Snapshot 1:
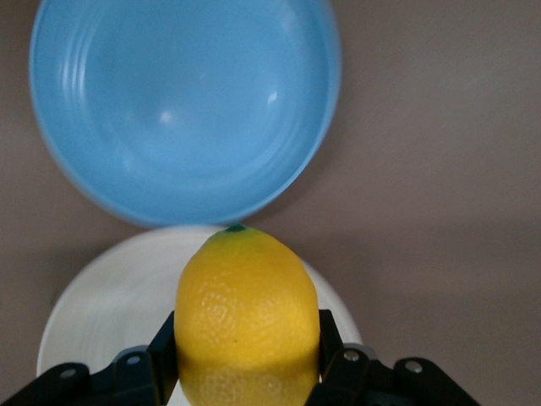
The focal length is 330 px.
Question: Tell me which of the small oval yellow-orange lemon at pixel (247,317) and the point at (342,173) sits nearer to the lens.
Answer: the small oval yellow-orange lemon at pixel (247,317)

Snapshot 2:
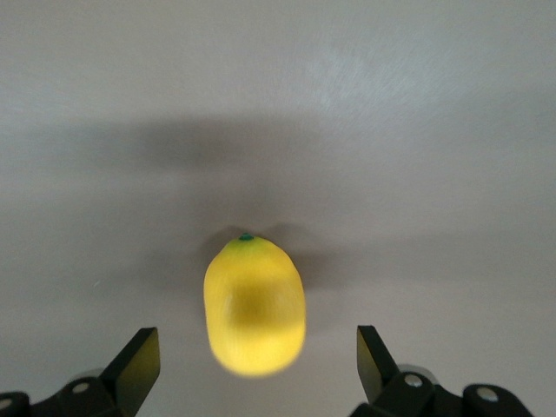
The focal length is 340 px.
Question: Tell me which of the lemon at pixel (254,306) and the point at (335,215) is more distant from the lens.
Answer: the point at (335,215)

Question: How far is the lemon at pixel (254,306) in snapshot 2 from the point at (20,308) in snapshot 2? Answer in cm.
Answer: 19.5 centimetres

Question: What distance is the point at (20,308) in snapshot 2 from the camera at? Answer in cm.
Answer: 25.2 centimetres

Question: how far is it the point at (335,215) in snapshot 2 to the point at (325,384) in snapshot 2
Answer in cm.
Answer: 14.1 centimetres

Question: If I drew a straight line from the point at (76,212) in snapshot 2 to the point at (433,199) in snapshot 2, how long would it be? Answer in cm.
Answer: 24.3 centimetres

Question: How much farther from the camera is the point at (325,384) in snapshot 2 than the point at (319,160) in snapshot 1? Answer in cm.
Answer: 3.5 centimetres

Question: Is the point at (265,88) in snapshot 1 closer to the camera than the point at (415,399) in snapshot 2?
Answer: no

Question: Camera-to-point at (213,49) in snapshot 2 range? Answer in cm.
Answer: 20.1 centimetres

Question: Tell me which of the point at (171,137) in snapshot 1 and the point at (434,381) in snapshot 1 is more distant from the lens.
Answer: the point at (171,137) in snapshot 1

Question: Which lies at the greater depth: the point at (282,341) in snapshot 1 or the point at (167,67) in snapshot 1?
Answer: the point at (167,67) in snapshot 1

